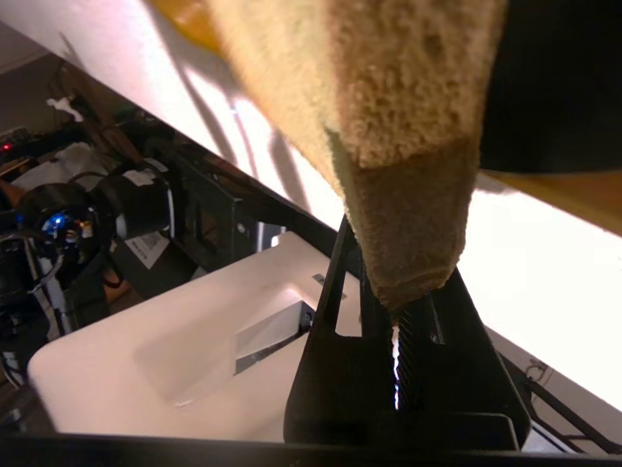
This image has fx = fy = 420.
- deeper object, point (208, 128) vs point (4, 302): point (4, 302)
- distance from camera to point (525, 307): 16.3 centimetres
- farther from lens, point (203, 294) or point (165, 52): point (203, 294)
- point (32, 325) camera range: 58.8 centimetres
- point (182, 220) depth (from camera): 62.4 centimetres
